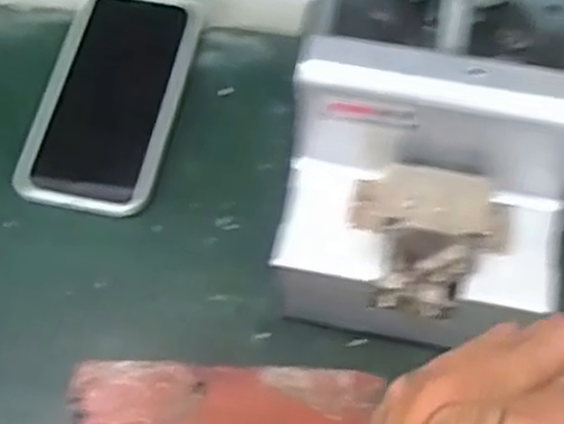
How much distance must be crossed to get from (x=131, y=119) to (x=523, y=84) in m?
0.24

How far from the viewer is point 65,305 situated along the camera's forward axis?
1.439ft

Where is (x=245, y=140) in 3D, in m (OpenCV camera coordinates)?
(-0.022, -0.043, 0.487)

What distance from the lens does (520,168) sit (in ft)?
1.20

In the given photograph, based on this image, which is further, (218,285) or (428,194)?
(218,285)

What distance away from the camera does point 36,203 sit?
46.1 cm

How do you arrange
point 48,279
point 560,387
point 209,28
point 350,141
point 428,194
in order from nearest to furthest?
point 560,387 → point 428,194 → point 350,141 → point 48,279 → point 209,28

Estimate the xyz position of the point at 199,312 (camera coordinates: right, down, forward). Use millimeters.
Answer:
(-44, 54, 444)

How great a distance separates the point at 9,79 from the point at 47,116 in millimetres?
41

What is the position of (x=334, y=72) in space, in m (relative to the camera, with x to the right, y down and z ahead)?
(0.021, -0.056, 0.329)

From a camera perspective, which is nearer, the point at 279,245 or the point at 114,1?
the point at 279,245

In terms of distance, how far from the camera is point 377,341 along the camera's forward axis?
0.43 meters

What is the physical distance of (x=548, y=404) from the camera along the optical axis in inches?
10.19

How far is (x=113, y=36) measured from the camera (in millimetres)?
500

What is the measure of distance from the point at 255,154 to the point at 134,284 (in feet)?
0.34

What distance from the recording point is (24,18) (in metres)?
0.52

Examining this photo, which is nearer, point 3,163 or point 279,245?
point 279,245

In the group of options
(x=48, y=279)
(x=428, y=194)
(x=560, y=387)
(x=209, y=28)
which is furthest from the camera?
(x=209, y=28)

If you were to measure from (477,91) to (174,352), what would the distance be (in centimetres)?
21.4

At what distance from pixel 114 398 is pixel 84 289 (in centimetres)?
8.3

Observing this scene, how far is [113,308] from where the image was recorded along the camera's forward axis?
1.452 ft

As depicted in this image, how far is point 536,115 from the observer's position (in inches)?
12.73

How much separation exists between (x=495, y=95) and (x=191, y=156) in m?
0.21
